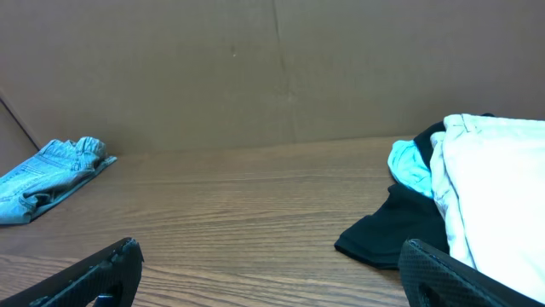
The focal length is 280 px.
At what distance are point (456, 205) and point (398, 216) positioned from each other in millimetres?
71

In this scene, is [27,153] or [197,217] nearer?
[197,217]

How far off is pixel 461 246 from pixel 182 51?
58.9 centimetres

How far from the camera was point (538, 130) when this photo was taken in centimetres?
39.9

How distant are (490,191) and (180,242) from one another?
0.40m

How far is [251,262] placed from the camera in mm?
343

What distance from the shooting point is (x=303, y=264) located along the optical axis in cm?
32.6

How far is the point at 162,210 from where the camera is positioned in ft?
1.61

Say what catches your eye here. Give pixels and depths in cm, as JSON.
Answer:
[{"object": "brown cardboard wall", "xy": [272, 69], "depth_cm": 57.6}, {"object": "black garment", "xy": [396, 230], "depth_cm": 32.8}, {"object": "beige shorts", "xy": [502, 188], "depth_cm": 29.9}]

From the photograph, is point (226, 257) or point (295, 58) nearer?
point (226, 257)

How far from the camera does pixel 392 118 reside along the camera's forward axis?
0.57 m

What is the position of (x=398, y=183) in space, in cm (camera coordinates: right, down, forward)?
(19.0, 4.7, 40.9)

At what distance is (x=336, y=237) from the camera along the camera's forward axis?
0.35m

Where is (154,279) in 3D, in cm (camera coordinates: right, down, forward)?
(-14.6, 16.0, 34.7)

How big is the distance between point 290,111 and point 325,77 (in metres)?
0.10

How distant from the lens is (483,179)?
317mm

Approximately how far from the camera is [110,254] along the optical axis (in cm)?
7.8

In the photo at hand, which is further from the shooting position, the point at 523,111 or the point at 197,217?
the point at 523,111
